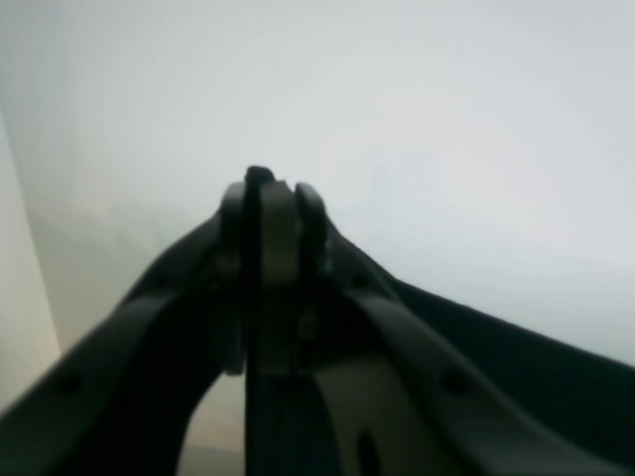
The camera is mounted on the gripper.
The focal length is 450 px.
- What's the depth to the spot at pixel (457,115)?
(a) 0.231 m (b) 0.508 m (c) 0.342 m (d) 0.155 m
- (b) 0.508 m
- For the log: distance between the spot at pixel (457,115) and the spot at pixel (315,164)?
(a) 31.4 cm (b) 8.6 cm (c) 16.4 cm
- (c) 16.4 cm
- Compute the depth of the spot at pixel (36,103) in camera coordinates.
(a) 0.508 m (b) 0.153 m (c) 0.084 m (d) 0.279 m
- (a) 0.508 m
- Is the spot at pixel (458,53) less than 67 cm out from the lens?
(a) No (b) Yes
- (b) Yes
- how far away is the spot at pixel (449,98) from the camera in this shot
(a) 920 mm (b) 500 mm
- (b) 500 mm
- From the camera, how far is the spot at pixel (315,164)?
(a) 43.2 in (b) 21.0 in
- (b) 21.0 in
